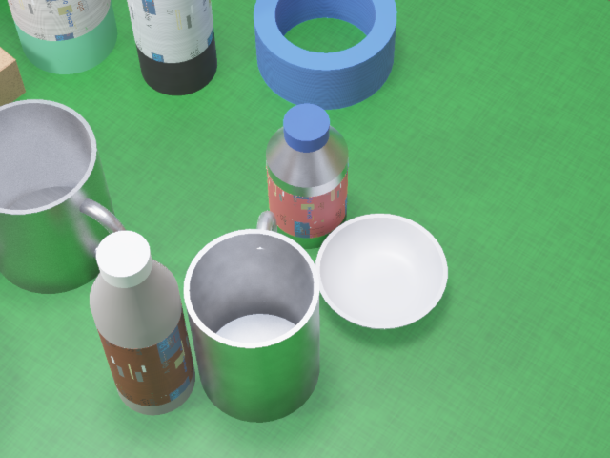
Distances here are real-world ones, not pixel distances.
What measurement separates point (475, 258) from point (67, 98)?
336 millimetres

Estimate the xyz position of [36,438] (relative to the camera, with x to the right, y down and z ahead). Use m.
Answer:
(-0.176, 0.137, 0.843)

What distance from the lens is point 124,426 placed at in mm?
846

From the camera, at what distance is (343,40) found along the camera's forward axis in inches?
39.99

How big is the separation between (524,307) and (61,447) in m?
0.327

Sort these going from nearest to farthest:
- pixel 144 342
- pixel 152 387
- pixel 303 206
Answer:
1. pixel 144 342
2. pixel 152 387
3. pixel 303 206

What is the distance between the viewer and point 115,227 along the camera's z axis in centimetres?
82.9

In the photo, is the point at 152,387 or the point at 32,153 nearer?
the point at 152,387

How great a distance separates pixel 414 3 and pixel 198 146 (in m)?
0.218

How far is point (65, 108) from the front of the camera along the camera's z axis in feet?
2.802

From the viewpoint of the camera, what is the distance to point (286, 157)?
33.25 inches

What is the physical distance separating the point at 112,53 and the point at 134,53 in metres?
0.017

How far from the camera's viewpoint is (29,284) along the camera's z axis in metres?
0.891

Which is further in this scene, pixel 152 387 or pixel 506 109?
pixel 506 109

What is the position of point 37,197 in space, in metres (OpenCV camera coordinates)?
(-0.195, -0.023, 0.937)

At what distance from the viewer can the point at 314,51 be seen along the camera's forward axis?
101.0 cm

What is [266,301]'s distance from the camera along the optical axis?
868mm

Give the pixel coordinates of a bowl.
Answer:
(381, 271)
